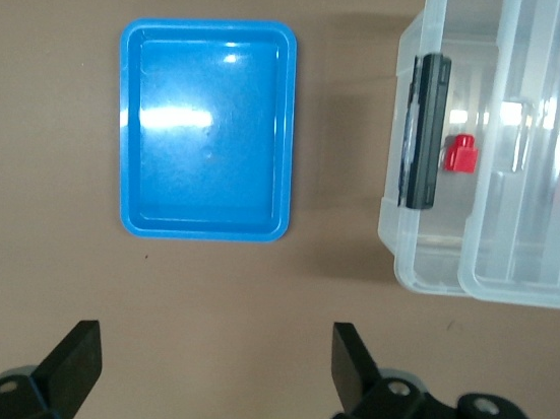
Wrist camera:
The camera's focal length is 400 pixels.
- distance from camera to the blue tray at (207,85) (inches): 24
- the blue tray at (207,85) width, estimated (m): 0.26
